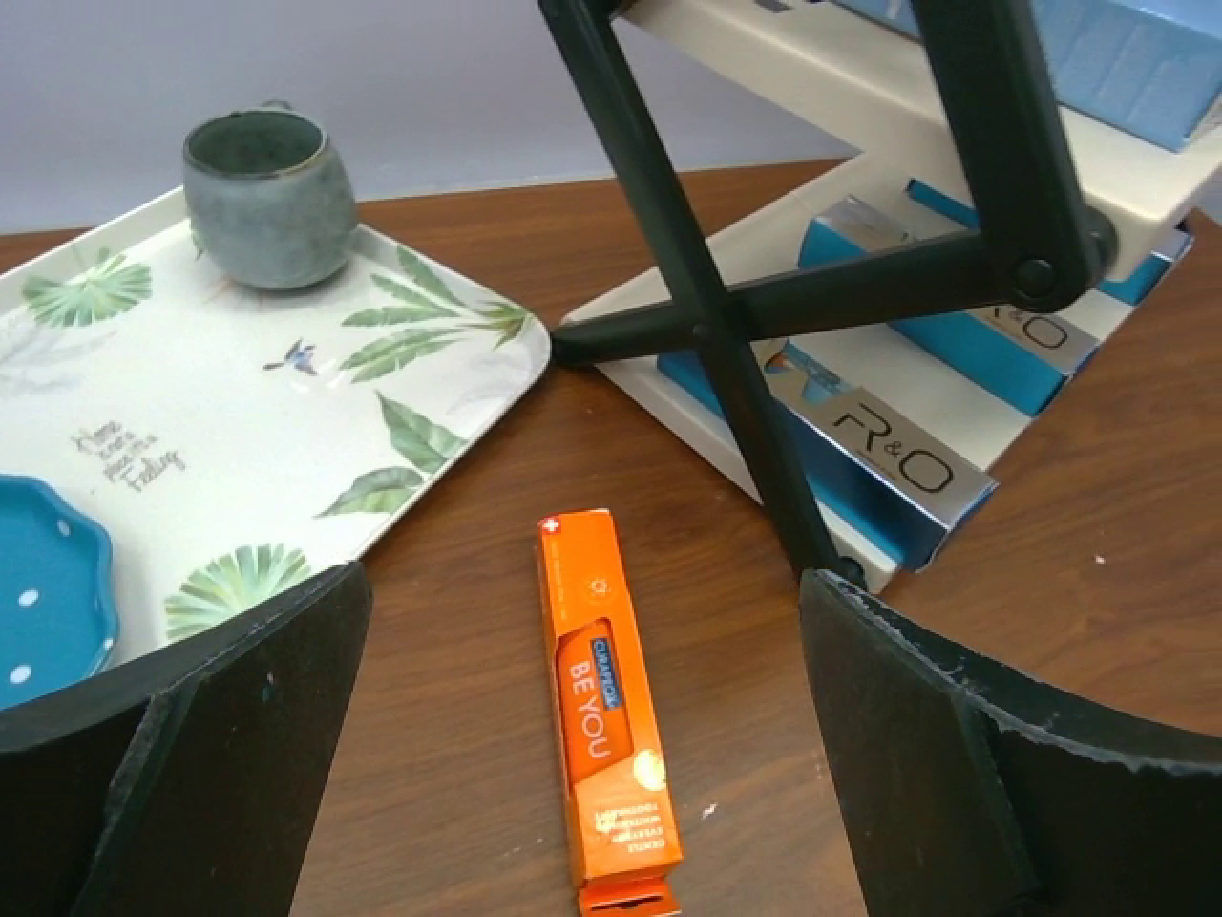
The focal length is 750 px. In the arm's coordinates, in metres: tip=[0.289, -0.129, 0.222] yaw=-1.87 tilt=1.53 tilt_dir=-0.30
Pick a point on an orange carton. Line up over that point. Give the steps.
Orange carton: at (625, 849)
Going straight down, the gripper lands at: (558, 841)
Offset right in the image ≈ 0.025 m
Offset up in the image ≈ -0.010 m
Image right, in the arm's axes = (cos(yaw), sin(yaw)) = (cos(-1.87), sin(-1.87)) = (-0.295, -0.956)
Image up, in the arm's axes = (-sin(yaw), cos(yaw)) = (0.956, -0.295)
Move = offset right * image right + offset up * image up = 0.025 * (-0.295, -0.956) + (-0.010) * (0.956, -0.295) = (-0.017, -0.021) m
New position = tip + move = (0.289, -0.129) + (-0.017, -0.021) = (0.272, -0.150) m
Length of the move = sqrt((-0.017)^2 + (-0.021)^2) = 0.027 m
Lined up before the move (within 0.02 m)? 0.027 >= 0.02, so no
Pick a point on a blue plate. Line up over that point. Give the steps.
Blue plate: at (58, 602)
Going straight down, the gripper lands at: (558, 841)
Offset right in the image ≈ -0.225 m
Offset up in the image ≈ 0.086 m
Image right, in the arm's axes = (cos(yaw), sin(yaw)) = (cos(-1.87), sin(-1.87)) = (-0.295, -0.956)
Image up, in the arm's axes = (-sin(yaw), cos(yaw)) = (0.956, -0.295)
Move = offset right * image right + offset up * image up = -0.225 * (-0.295, -0.956) + 0.086 * (0.956, -0.295) = (0.149, 0.190) m
New position = tip + move = (0.289, -0.129) + (0.149, 0.190) = (0.438, 0.061) m
Length of the move = sqrt(0.149^2 + 0.190^2) = 0.241 m
Lined up before the move (within 0.02 m)? 0.241 >= 0.02, so no
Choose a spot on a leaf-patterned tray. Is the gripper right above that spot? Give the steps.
Leaf-patterned tray: at (249, 434)
Going straight down, the gripper lands at: (558, 841)
Offset right in the image ≈ -0.179 m
Offset up in the image ≈ 0.198 m
Image right, in the arm's axes = (cos(yaw), sin(yaw)) = (cos(-1.87), sin(-1.87)) = (-0.295, -0.956)
Image up, in the arm's axes = (-sin(yaw), cos(yaw)) = (0.956, -0.295)
Move = offset right * image right + offset up * image up = -0.179 * (-0.295, -0.956) + 0.198 * (0.956, -0.295) = (0.242, 0.113) m
New position = tip + move = (0.289, -0.129) + (0.242, 0.113) = (0.531, -0.016) m
Length of the move = sqrt(0.242^2 + 0.113^2) = 0.267 m
Lined up (within 0.02 m)? 0.267 >= 0.02, so no
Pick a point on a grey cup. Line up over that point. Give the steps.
Grey cup: at (264, 180)
Going straight down, the gripper lands at: (558, 841)
Offset right in the image ≈ -0.180 m
Offset up in the image ≈ 0.310 m
Image right, in the arm's axes = (cos(yaw), sin(yaw)) = (cos(-1.87), sin(-1.87)) = (-0.295, -0.956)
Image up, in the arm's axes = (-sin(yaw), cos(yaw)) = (0.956, -0.295)
Move = offset right * image right + offset up * image up = -0.180 * (-0.295, -0.956) + 0.310 * (0.956, -0.295) = (0.349, 0.081) m
New position = tip + move = (0.289, -0.129) + (0.349, 0.081) = (0.638, -0.048) m
Length of the move = sqrt(0.349^2 + 0.081^2) = 0.358 m
Lined up before the move (within 0.02 m)? 0.358 >= 0.02, so no
